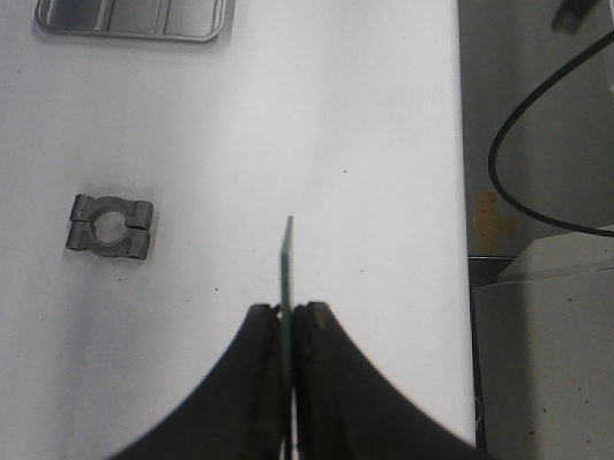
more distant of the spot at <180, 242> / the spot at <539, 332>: The spot at <539, 332>
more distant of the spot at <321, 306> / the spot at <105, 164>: The spot at <105, 164>
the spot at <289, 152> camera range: 40.1 centimeters
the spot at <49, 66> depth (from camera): 41.7 centimeters
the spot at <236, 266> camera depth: 37.5 centimeters
